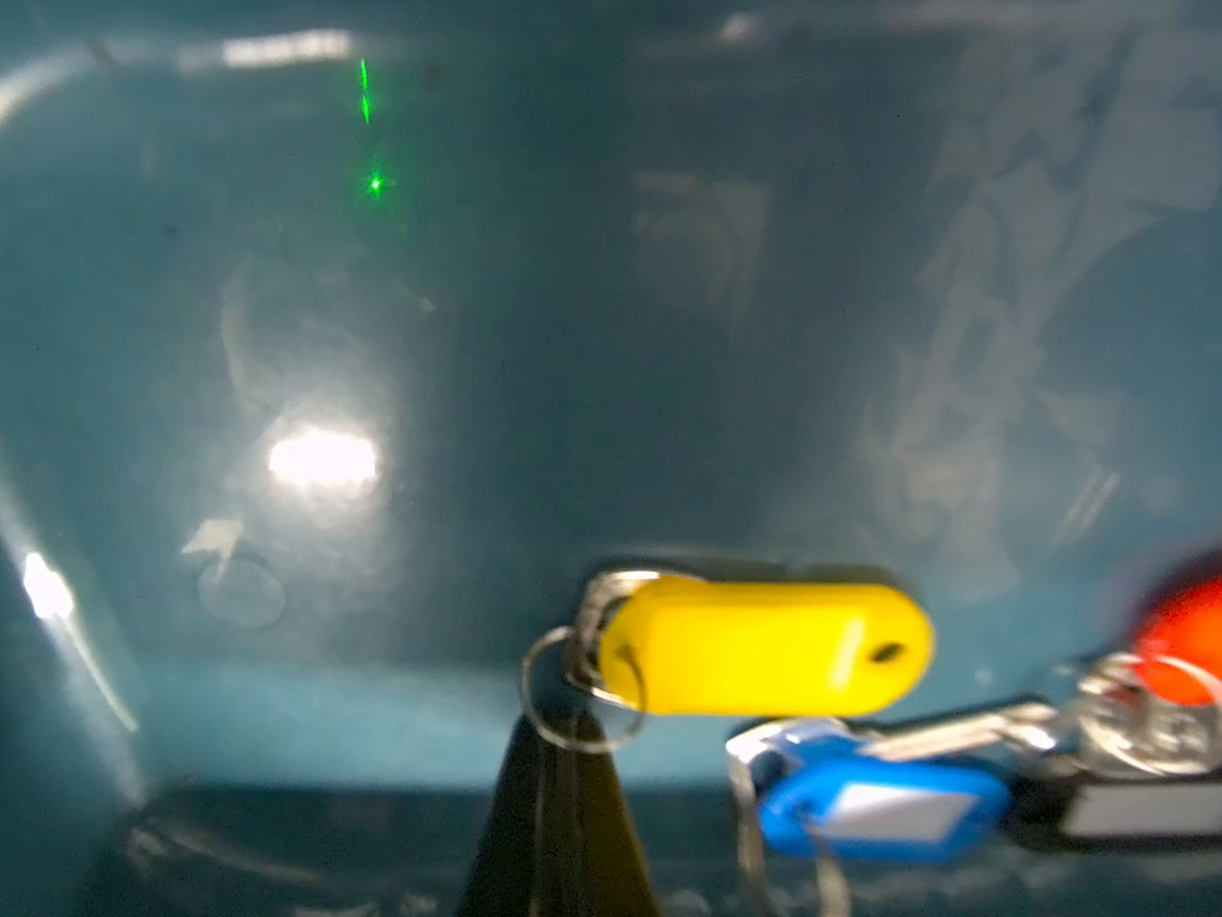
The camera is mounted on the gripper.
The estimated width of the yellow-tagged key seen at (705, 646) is 2.0 centimeters.
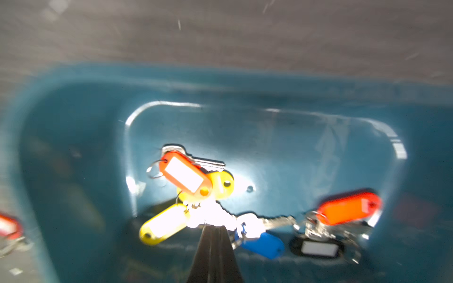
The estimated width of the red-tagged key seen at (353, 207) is 2.0 centimeters.
